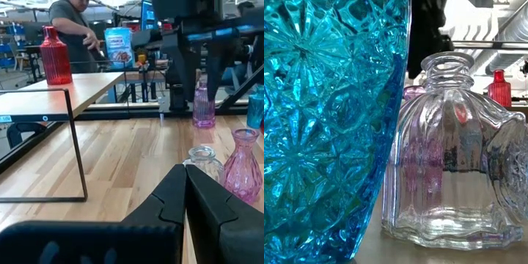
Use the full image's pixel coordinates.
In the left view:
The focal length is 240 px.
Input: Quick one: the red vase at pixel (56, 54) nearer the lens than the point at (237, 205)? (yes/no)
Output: No
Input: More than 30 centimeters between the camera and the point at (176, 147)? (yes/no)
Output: Yes
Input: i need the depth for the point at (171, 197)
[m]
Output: Roughly 0.071 meters from the viewpoint.
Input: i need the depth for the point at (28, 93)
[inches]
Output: 19.4 inches.
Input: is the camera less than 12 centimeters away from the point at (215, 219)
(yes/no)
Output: Yes
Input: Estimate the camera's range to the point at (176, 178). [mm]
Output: Its depth is about 86 millimeters.
